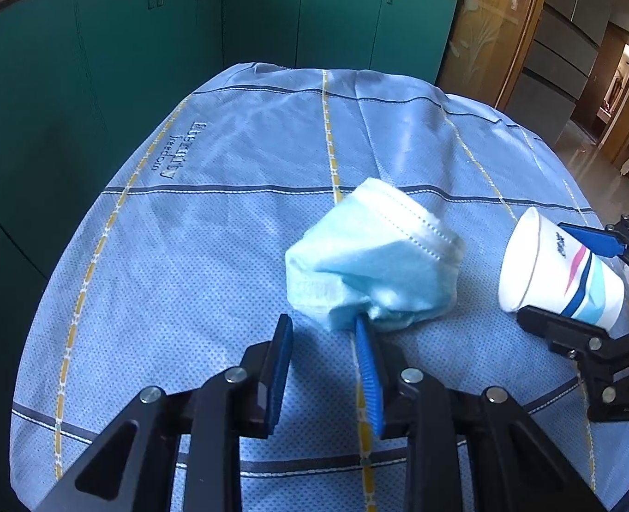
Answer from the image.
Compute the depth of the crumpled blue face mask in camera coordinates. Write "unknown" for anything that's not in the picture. 4.0 in.
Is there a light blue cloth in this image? Yes.
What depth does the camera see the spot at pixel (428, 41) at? 45.2 in.
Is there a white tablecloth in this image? No.
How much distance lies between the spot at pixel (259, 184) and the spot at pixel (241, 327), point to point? 4.0 in.
